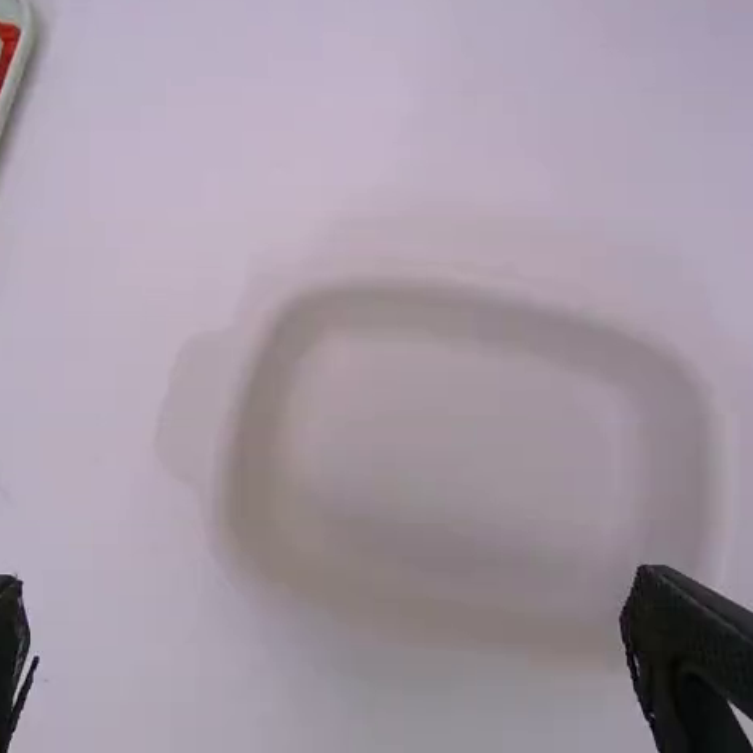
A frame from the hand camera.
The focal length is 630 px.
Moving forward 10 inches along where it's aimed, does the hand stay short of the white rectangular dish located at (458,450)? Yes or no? No
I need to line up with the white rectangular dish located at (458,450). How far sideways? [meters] Right: 0.056 meters
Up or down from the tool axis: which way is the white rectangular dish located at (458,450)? Down
